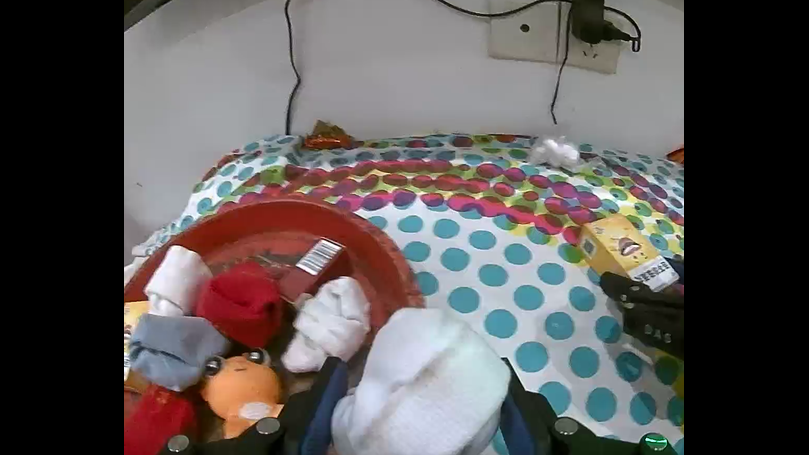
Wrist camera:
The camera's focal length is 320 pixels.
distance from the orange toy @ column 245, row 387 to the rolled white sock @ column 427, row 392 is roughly 13.3 centimetres
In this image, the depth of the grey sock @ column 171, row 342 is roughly 14.4 centimetres.
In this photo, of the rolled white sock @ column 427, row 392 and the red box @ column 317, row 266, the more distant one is the red box.
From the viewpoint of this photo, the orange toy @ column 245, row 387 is 15.4 centimetres away.
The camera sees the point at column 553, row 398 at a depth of 16.4 centimetres.
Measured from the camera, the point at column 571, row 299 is 21.8 centimetres away.
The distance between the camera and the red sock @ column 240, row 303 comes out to 18.1 centimetres.
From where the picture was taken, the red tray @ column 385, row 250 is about 22.6 centimetres away.
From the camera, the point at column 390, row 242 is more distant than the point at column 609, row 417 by 8.7 centimetres.
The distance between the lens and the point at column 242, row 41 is 35.2 centimetres.
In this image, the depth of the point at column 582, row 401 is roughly 15.9 centimetres.
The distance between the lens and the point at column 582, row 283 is 22.7 centimetres.
